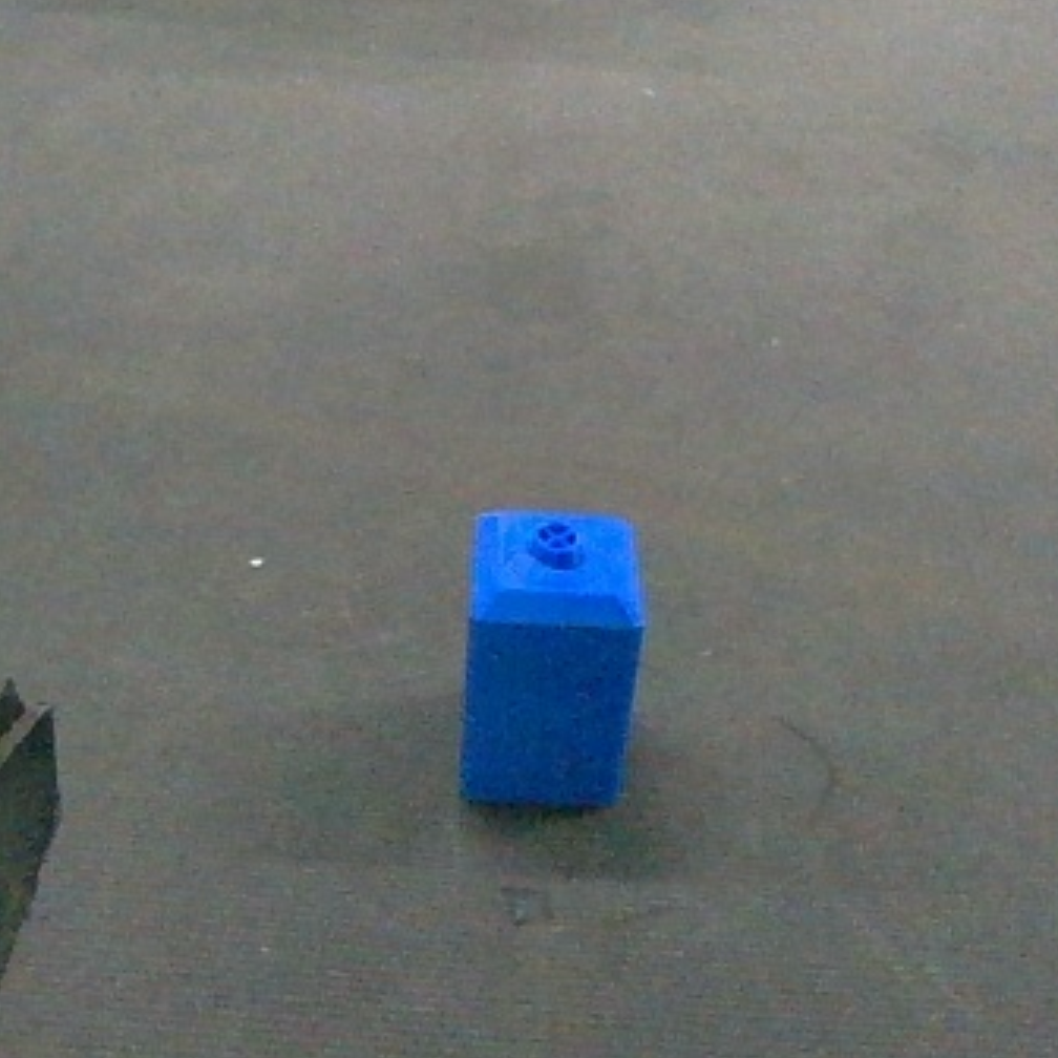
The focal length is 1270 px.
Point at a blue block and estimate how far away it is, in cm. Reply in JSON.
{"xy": [558, 606], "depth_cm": 32.2}
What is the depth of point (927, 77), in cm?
103.9
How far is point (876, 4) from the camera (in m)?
1.251
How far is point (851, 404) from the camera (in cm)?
55.9
